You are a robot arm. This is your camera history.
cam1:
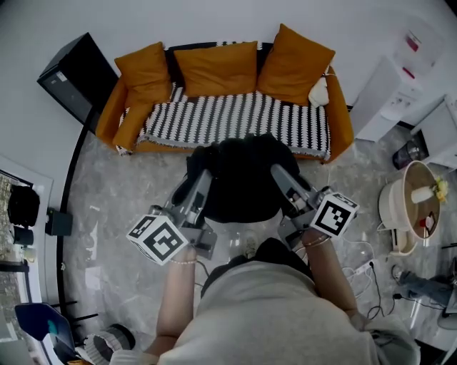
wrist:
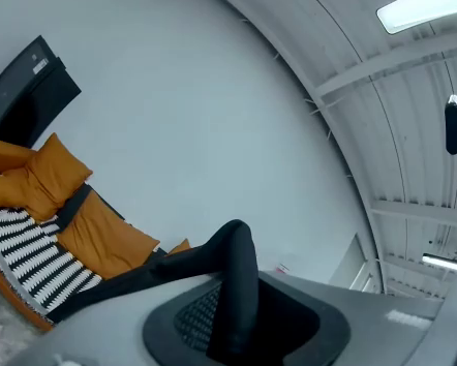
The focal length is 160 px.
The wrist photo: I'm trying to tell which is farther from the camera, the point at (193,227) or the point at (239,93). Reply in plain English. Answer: When the point at (193,227) and the point at (239,93) are compared by camera distance, the farther is the point at (239,93).
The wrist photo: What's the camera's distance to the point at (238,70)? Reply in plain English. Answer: Looking through the camera, the point at (238,70) is about 143 cm away.
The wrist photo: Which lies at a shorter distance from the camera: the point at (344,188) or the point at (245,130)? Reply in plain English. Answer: Comparing how far the point at (344,188) and the point at (245,130) are from the camera, the nearer is the point at (245,130).
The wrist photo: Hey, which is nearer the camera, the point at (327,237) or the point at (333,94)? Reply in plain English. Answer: Checking the point at (327,237) against the point at (333,94), the one with less depth is the point at (333,94).
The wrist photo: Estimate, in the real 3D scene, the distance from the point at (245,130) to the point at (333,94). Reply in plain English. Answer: Measured in 3D, the distance from the point at (245,130) to the point at (333,94) is 125 cm.
